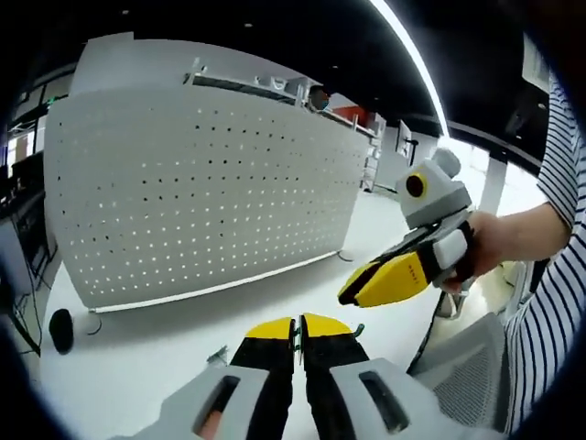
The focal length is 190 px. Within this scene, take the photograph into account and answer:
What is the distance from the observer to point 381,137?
4.144 meters

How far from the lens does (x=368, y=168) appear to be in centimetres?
433.8

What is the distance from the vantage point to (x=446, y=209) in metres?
0.144

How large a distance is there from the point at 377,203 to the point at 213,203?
1.479 metres

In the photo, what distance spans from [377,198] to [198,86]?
178.1 centimetres

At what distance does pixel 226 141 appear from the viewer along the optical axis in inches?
10.49

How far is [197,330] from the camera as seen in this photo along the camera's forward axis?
26.5 cm

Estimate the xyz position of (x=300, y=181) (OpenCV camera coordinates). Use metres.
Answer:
(0.012, -0.091, 0.396)

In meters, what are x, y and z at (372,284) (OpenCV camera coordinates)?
(0.047, 0.035, 0.107)

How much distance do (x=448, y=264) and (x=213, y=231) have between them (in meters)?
0.328

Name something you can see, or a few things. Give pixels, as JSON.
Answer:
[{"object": "white table", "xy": [137, 367]}]

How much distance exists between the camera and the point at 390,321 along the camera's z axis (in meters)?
0.354

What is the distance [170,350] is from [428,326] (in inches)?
20.71

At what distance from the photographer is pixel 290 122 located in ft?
1.050

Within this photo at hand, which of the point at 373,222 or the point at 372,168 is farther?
the point at 372,168

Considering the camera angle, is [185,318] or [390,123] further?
[390,123]

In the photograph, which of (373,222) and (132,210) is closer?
(132,210)

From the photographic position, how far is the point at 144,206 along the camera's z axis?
0.724 feet
